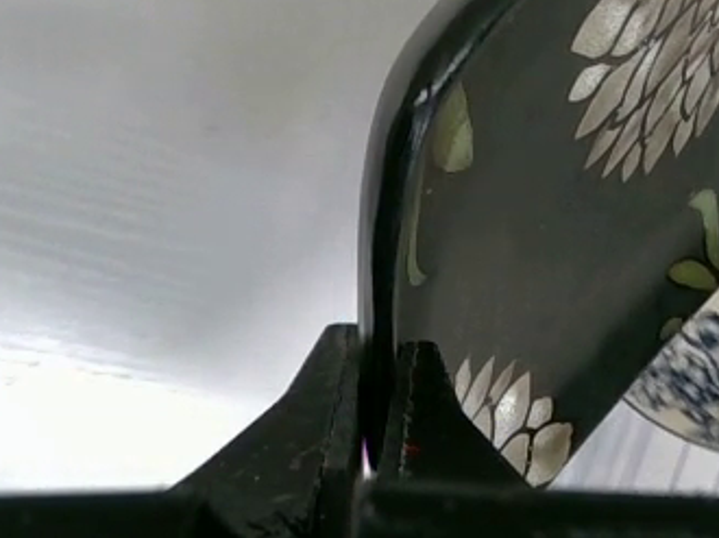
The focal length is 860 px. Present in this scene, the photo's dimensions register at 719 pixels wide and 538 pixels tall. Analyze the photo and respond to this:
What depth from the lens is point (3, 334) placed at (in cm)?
29.7

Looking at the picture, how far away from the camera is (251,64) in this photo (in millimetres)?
323

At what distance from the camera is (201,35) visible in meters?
0.31

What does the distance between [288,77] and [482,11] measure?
0.22 metres

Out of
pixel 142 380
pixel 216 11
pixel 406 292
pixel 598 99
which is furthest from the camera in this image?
pixel 142 380

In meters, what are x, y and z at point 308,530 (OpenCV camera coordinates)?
(-0.004, 0.021, 0.068)

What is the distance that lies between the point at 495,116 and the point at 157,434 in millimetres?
255

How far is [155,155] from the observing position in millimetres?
311

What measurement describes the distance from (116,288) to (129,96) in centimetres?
7.0

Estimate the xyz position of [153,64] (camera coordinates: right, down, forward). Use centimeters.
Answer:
(-7.0, -7.0, 29.8)

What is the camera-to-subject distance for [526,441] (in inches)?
8.80

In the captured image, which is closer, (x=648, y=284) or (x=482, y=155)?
(x=482, y=155)

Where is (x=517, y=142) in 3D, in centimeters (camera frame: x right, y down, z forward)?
(2.9, -2.3, 15.3)

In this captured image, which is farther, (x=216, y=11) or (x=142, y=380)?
(x=142, y=380)

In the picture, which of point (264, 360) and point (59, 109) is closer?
point (59, 109)

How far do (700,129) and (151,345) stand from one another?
0.713 feet

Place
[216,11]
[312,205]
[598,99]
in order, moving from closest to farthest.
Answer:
[598,99] → [216,11] → [312,205]

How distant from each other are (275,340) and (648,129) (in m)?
0.22

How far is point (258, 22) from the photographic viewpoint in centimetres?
31.9

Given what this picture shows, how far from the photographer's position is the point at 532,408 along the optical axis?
0.727 feet

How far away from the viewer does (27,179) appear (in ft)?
0.93

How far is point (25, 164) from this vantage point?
28.2 cm

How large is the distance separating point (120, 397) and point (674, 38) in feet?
0.81
